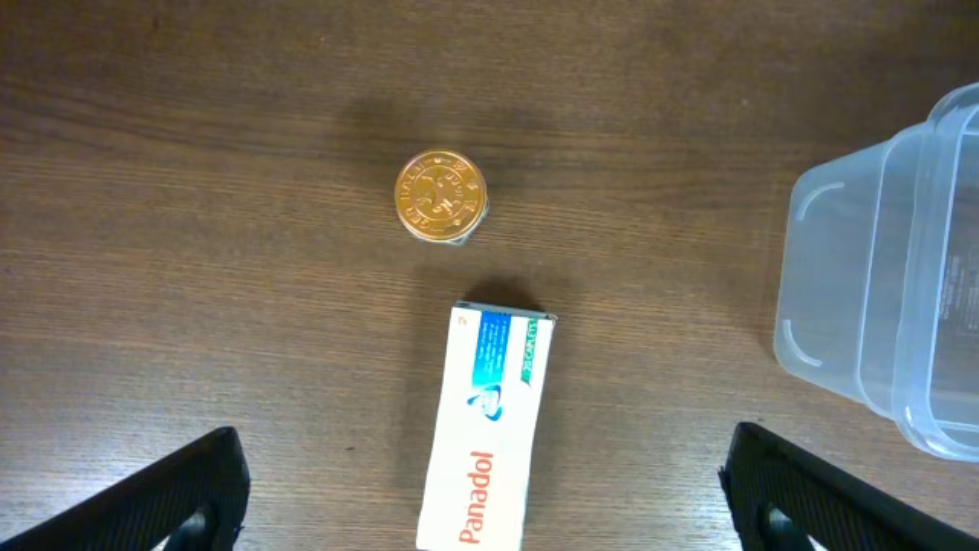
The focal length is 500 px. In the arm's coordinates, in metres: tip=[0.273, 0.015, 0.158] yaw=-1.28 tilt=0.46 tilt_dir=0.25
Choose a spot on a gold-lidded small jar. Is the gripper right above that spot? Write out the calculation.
Gold-lidded small jar: pixel (439, 189)
Going straight down, the gripper lands at: (484, 352)
Gap right in the picture ≈ -0.019 m
Gap up in the picture ≈ 0.072 m
Picture right, in the arm's axes = (cos(yaw), sin(yaw)) = (cos(-1.28), sin(-1.28)) = (0.287, -0.958)
Picture up, in the arm's axes = (-sin(yaw), cos(yaw)) = (0.958, 0.287)
Move = gap right × picture right + gap up × picture up = -0.019 × (0.287, -0.958) + 0.072 × (0.958, 0.287) = (0.064, 0.039) m
Goal = tip + move = (0.273, 0.015) + (0.064, 0.039) = (0.337, 0.054) m
Length of the move = √(0.064² + 0.039²) = 0.075 m
Lined up (within 0.02 m)? 0.075 ≥ 0.02, so no
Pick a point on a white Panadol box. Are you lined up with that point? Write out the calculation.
White Panadol box: pixel (474, 504)
Going straight down, the gripper lands at: (484, 352)
Gap right in the picture ≈ -0.003 m
Gap up in the picture ≈ -0.071 m
Picture right, in the arm's axes = (cos(yaw), sin(yaw)) = (cos(-1.28), sin(-1.28)) = (0.287, -0.958)
Picture up, in the arm's axes = (-sin(yaw), cos(yaw)) = (0.958, 0.287)
Move = gap right × picture right + gap up × picture up = -0.003 × (0.287, -0.958) + (-0.071) × (0.958, 0.287) = (-0.069, -0.018) m
Goal = tip + move = (0.273, 0.015) + (-0.069, -0.018) = (0.204, -0.003) m
Length of the move = √((-0.069)² + (-0.018)²) = 0.071 m
Lined up (within 0.02 m)? 0.071 ≥ 0.02, so no
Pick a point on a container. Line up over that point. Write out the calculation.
Container: pixel (878, 293)
Going straight down, the gripper lands at: (484, 352)
Gap right in the picture ≈ 0.166 m
Gap up in the picture ≈ 0.029 m
Picture right, in the arm's axes = (cos(yaw), sin(yaw)) = (cos(-1.28), sin(-1.28)) = (0.287, -0.958)
Picture up, in the arm's axes = (-sin(yaw), cos(yaw)) = (0.958, 0.287)
Move = gap right × picture right + gap up × picture up = 0.166 × (0.287, -0.958) + 0.029 × (0.958, 0.287) = (0.075, -0.151) m
Goal = tip + move = (0.273, 0.015) + (0.075, -0.151) = (0.348, -0.136) m
Length of the move = √(0.075² + (-0.151)²) = 0.169 m
Already lined up (within 0.02 m)? 0.169 ≥ 0.02, so no
